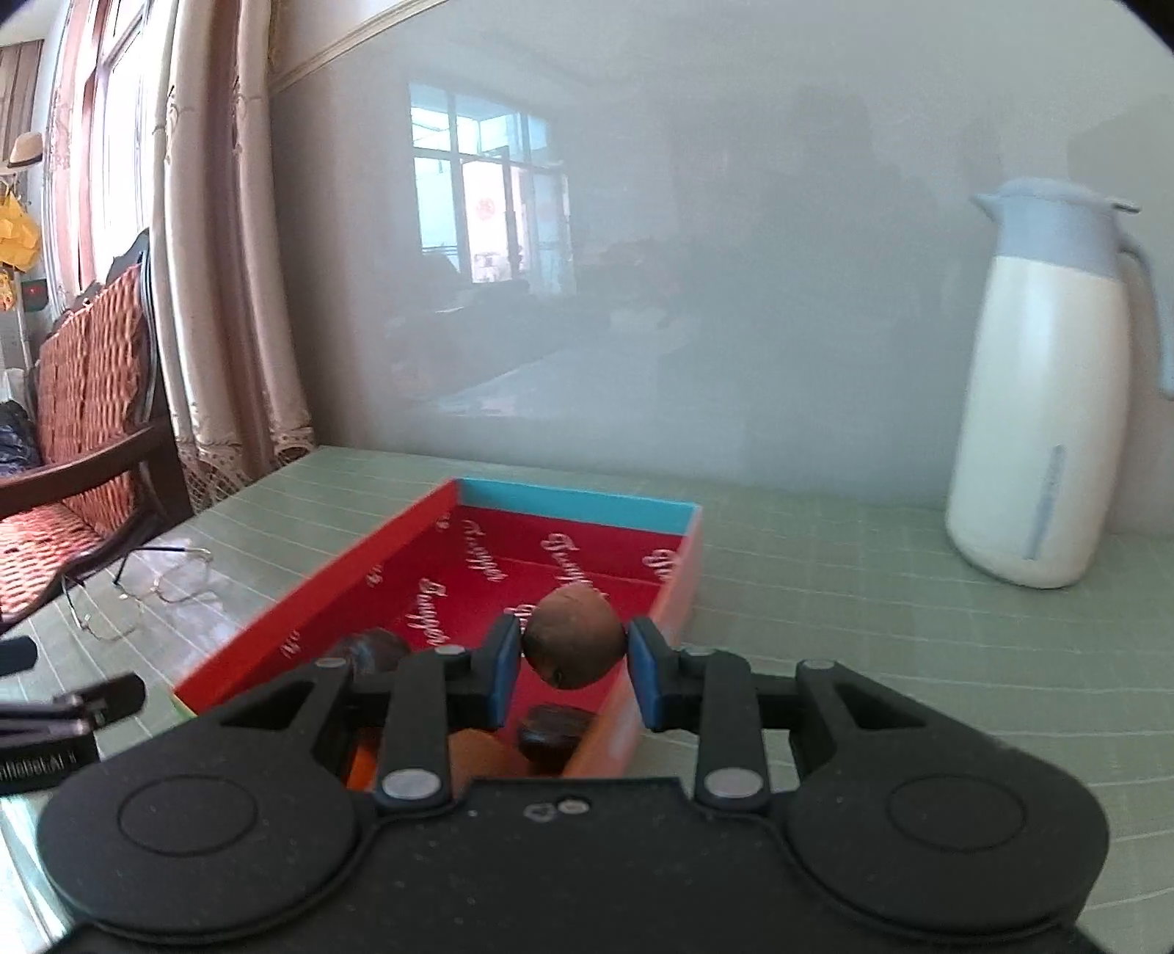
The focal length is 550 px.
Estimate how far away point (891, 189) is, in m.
0.33
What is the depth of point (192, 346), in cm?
55.4
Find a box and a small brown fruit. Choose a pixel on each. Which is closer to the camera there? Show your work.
Box: at (475, 551), depth ≈ 38.4 cm
Small brown fruit: at (572, 641), depth ≈ 12.0 cm
Depths: 12.0 < 38.4
Closer: small brown fruit
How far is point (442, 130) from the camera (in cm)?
47.2
